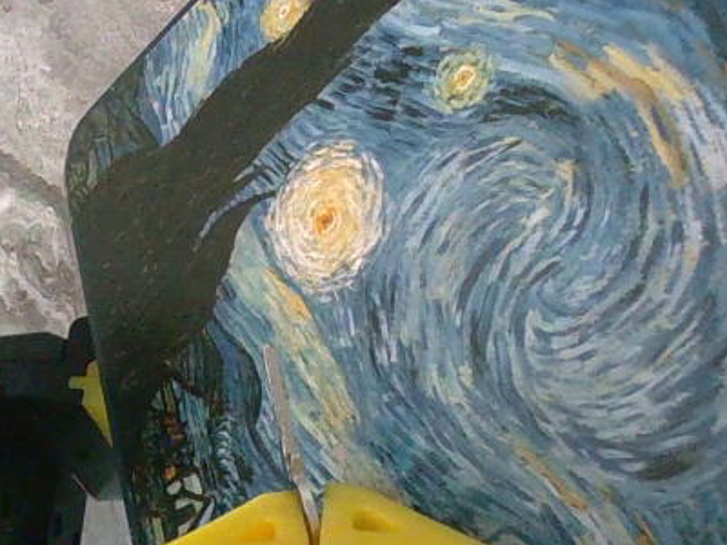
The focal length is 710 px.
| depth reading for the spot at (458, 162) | 0.112 m. |
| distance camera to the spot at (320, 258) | 0.126 m. |
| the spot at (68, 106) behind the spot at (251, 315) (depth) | 0.170 m. |
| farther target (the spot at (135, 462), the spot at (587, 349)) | The spot at (135, 462). |
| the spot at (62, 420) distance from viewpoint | 0.167 m. |
